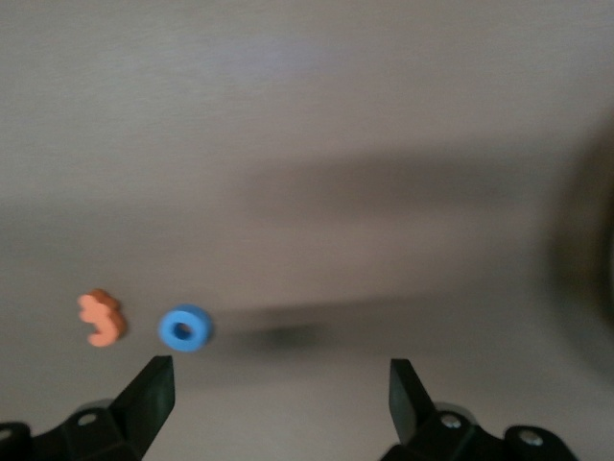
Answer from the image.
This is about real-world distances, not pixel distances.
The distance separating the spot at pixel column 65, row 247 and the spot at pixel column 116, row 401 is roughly 0.116 m.
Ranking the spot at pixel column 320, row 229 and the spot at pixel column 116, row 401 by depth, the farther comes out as the spot at pixel column 320, row 229.
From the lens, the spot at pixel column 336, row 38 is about 0.163 m away.
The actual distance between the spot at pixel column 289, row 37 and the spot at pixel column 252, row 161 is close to 0.057 m.
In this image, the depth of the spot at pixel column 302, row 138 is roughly 0.175 m.
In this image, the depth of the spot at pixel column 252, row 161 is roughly 0.179 m.
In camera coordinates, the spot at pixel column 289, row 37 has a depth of 0.164 m.
